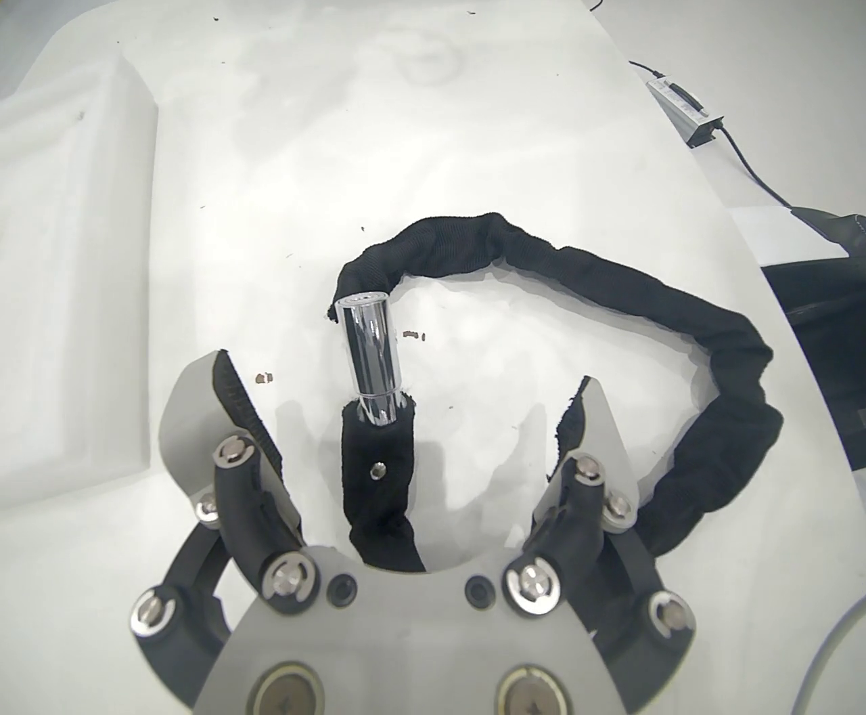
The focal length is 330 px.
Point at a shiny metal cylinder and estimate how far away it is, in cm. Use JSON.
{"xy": [362, 313], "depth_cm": 11.0}
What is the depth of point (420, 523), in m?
0.140
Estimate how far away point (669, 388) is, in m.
0.156
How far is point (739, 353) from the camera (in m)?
0.137
